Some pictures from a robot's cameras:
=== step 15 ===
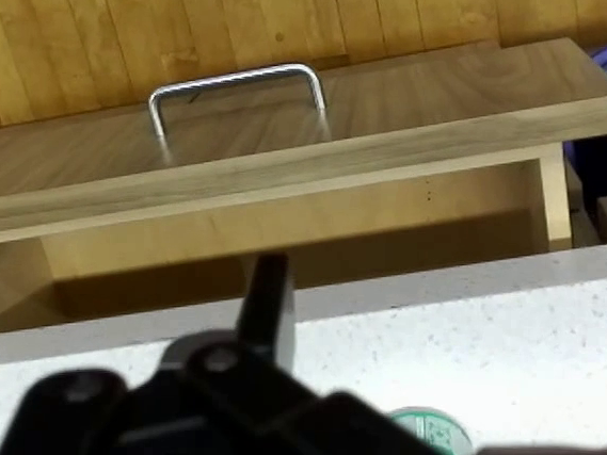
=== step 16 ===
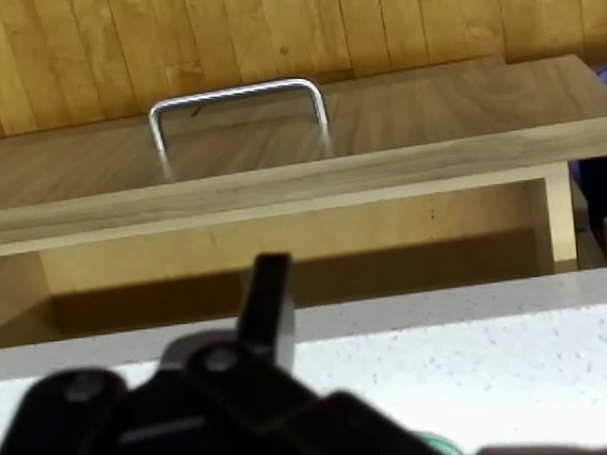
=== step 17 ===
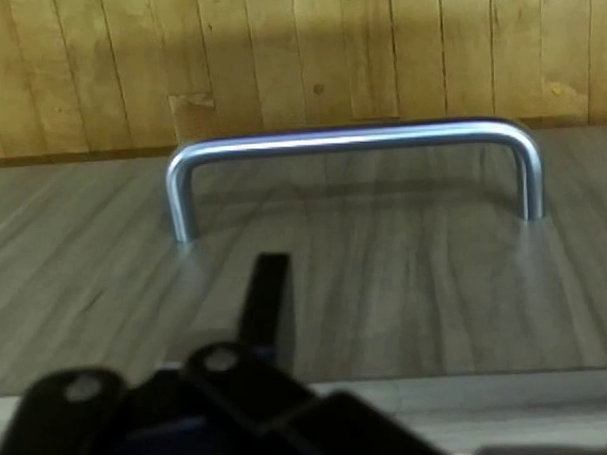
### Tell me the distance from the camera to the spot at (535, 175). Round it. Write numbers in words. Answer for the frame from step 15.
forty-two centimetres

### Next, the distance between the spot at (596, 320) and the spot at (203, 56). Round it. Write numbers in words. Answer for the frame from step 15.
ninety-four centimetres

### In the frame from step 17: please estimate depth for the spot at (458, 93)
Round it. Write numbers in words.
ninety-four centimetres

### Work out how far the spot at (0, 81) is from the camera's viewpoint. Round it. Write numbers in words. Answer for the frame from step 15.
one hundred twenty-seven centimetres

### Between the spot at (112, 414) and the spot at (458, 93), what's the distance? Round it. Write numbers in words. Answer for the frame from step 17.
eighty-nine centimetres

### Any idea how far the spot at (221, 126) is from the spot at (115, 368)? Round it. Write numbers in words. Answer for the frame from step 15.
sixteen centimetres

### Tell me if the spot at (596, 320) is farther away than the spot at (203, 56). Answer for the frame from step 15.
no

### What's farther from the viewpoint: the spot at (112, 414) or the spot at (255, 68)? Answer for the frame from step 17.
the spot at (255, 68)

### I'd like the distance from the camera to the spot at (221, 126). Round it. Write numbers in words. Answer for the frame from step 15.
forty-eight centimetres

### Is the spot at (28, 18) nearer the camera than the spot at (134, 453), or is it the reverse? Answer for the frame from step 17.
the spot at (134, 453)

